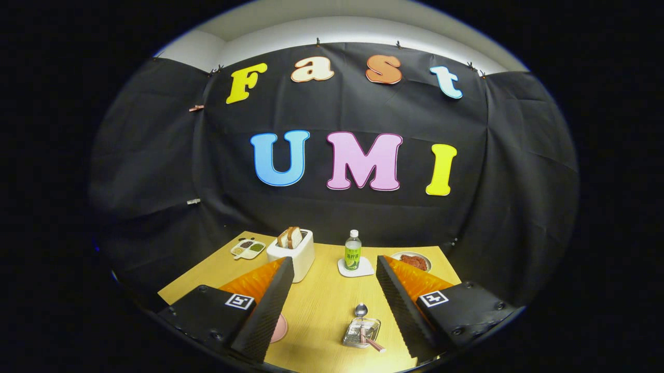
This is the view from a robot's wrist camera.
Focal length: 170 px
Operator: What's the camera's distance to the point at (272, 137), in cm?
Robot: 76.8 centimeters or so.
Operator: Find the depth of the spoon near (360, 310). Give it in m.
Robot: It's 0.382 meters away.
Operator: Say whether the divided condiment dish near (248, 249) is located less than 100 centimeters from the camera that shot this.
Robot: yes
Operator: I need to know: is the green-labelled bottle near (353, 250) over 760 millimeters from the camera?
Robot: no
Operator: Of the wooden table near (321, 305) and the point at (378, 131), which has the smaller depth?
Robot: The wooden table near (321, 305).
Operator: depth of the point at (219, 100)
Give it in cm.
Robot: Estimated at 73.7 centimeters.
